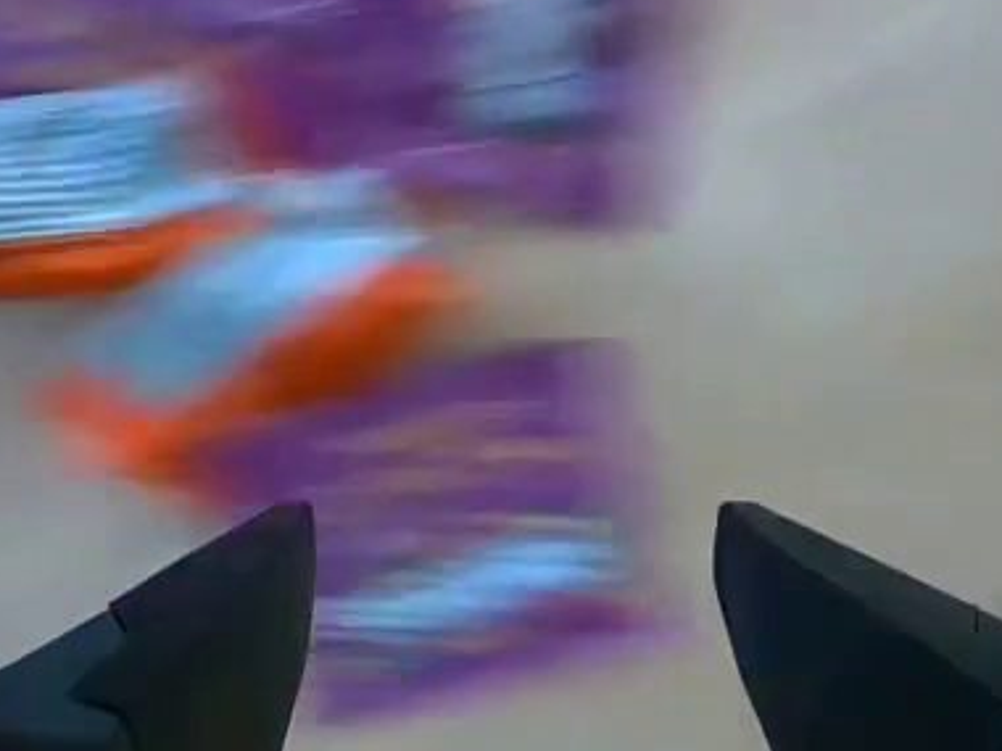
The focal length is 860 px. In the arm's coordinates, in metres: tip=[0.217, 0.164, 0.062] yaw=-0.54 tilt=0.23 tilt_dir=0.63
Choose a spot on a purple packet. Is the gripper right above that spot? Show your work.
Purple packet: at (460, 523)
Spot straight below the gripper: (464, 438)
Error right in the image ≈ -0.001 m
Error up in the image ≈ -0.019 m
Image right, in the arm's axes = (cos(yaw), sin(yaw)) = (cos(-0.54), sin(-0.54)) = (0.858, -0.514)
Image up, in the arm's axes = (-sin(yaw), cos(yaw)) = (0.514, 0.858)
Move = error right × image right + error up × image up = -0.001 × (0.858, -0.514) + (-0.019) × (0.514, 0.858) = (-0.011, -0.016) m
Target = tip + move = (0.217, 0.164) + (-0.011, -0.016) = (0.206, 0.148) m
Distance to move = √((-0.011)² + (-0.016)²) = 0.019 m
Lined up (within 0.02 m)? 0.019 < 0.02, so yes
